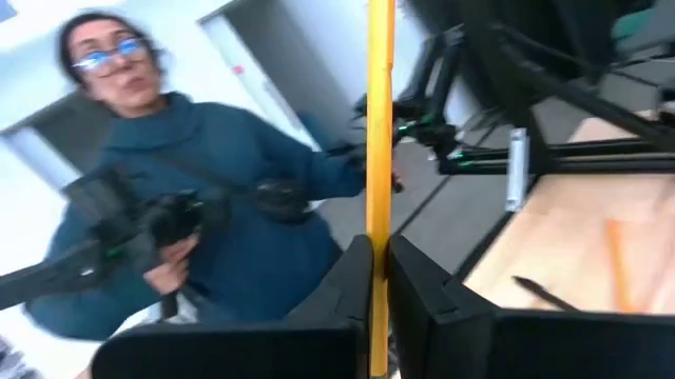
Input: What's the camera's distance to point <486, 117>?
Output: Around 337 cm
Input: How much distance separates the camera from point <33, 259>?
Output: Around 256 cm
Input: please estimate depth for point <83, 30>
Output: Around 58 cm
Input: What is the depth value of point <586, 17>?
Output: Around 252 cm
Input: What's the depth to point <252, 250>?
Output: Around 75 cm
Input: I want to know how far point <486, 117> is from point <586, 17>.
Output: Around 110 cm
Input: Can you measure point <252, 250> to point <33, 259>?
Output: Around 285 cm
